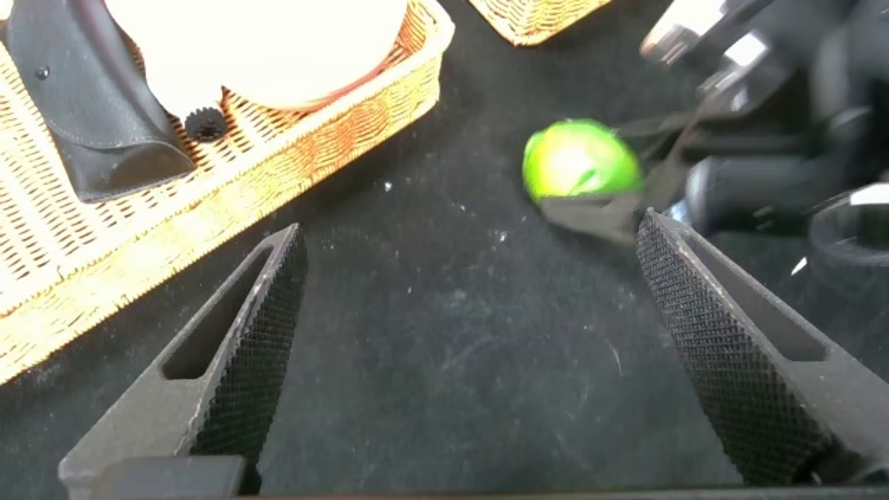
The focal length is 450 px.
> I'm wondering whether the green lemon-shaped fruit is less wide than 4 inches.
Yes.
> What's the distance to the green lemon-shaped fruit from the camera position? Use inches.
~11.0 inches.
